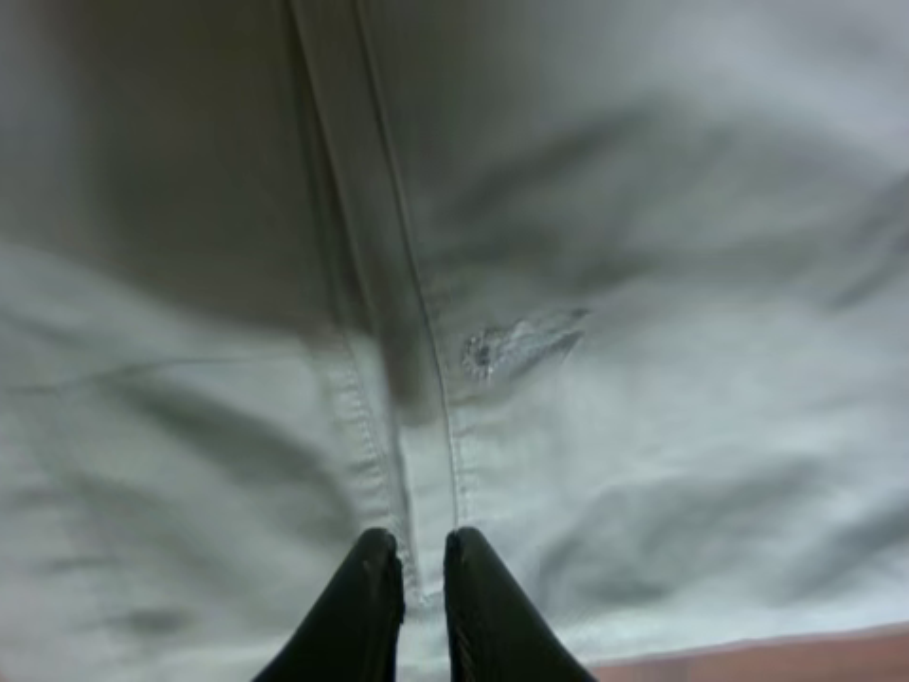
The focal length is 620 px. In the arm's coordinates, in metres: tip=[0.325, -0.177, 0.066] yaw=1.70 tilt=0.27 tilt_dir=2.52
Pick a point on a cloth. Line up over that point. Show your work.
Cloth: pixel (294, 273)
Spot straight below the gripper: (380, 438)
Offset right in the image ≈ -0.018 m
Offset up in the image ≈ 0.038 m
Image right, in the arm's axes = (cos(yaw), sin(yaw)) = (cos(1.70), sin(1.70)) = (-0.129, 0.992)
Image up, in the arm's axes = (-sin(yaw), cos(yaw)) = (-0.992, -0.129)
Move = offset right · image right + offset up · image up = -0.018 · (-0.129, 0.992) + 0.038 · (-0.992, -0.129) = (-0.035, -0.023) m
Target = tip + move = (0.325, -0.177) + (-0.035, -0.023) = (0.290, -0.200) m
Distance to move = √((-0.035)² + (-0.023)²) = 0.042 m
Already lined up (within 0.02 m)? 0.042 ≥ 0.02, so no
